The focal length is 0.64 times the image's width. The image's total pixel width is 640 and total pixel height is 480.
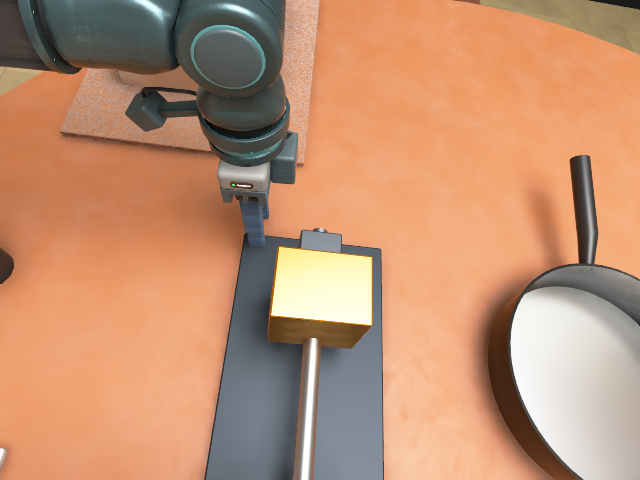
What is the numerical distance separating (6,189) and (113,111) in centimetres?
15.2

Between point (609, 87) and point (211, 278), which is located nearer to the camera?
point (211, 278)

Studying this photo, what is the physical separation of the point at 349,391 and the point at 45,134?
1.545ft

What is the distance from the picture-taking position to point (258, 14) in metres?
0.22

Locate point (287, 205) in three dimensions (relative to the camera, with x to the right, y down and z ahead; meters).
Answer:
(-0.040, -0.042, 0.510)

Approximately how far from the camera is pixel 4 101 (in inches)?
20.63

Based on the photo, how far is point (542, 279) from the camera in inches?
18.29

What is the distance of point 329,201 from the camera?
520 mm

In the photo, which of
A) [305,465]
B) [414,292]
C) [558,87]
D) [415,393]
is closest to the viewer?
[305,465]

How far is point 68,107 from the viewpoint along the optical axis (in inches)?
20.98

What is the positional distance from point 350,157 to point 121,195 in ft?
0.94

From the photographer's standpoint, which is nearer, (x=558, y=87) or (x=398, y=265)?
(x=398, y=265)

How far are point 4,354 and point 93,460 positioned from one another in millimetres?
134

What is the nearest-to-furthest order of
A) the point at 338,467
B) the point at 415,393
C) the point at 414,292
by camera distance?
the point at 338,467, the point at 415,393, the point at 414,292

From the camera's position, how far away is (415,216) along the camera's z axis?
527mm

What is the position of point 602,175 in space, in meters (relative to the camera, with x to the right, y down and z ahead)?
(0.411, -0.094, 0.604)

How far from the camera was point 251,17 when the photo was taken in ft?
0.73

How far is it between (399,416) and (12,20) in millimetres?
428

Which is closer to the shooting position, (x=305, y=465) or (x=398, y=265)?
(x=305, y=465)

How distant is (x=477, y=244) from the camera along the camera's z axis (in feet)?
1.71

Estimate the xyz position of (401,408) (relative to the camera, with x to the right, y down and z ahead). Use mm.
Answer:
(82, 170, 418)

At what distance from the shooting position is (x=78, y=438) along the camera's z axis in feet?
1.21

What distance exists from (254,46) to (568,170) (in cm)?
53.9
